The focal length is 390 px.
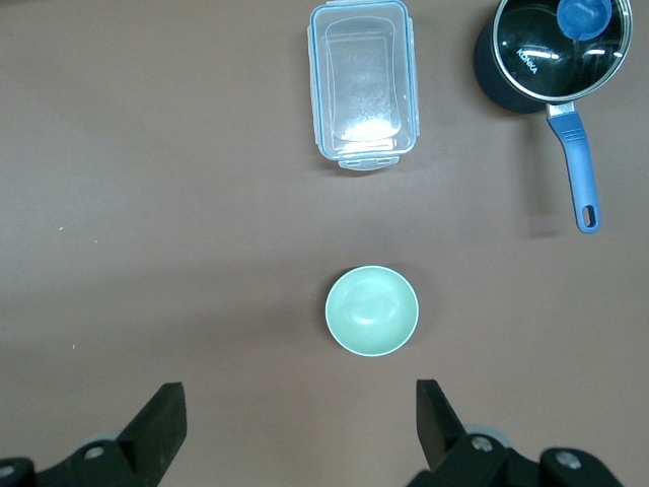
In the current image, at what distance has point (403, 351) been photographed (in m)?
0.624

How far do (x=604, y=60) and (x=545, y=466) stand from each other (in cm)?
57.1

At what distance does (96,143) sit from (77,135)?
3.2 cm

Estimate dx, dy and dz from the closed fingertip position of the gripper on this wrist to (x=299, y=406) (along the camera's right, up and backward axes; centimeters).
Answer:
(-3.4, -20.2, -47.2)

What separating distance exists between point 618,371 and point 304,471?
52.9cm

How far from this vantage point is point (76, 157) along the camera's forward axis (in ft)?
1.985

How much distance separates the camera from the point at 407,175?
23.52 inches

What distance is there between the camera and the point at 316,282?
2.027 ft

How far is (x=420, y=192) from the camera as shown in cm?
59.9

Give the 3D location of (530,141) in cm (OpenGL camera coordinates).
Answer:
(30.7, 15.6, -58.7)

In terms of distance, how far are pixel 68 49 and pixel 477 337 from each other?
77.0 centimetres

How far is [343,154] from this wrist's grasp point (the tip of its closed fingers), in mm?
405

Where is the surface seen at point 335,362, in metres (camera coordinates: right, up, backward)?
(0.013, -0.188, -0.628)

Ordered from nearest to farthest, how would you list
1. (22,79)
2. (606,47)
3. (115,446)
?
1. (115,446)
2. (606,47)
3. (22,79)

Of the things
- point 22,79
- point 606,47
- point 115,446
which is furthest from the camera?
point 22,79

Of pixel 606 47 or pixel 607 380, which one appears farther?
pixel 607 380

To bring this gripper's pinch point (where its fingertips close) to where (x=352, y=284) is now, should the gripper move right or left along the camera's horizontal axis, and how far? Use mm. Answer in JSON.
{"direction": "right", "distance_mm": 50}

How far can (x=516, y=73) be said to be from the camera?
1.675 feet

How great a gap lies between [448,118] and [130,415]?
27.39 inches

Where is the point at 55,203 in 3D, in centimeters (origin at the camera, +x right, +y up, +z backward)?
(-42.8, 6.6, -61.2)

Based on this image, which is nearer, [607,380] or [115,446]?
[115,446]

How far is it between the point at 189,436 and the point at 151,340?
17.3 cm

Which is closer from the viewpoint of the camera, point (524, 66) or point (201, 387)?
point (524, 66)

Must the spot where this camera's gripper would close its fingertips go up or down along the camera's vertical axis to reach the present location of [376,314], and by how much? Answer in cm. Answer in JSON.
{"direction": "down", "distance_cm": 4.8}

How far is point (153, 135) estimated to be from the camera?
0.599 metres

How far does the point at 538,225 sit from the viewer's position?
599 mm

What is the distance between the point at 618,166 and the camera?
58.6 centimetres
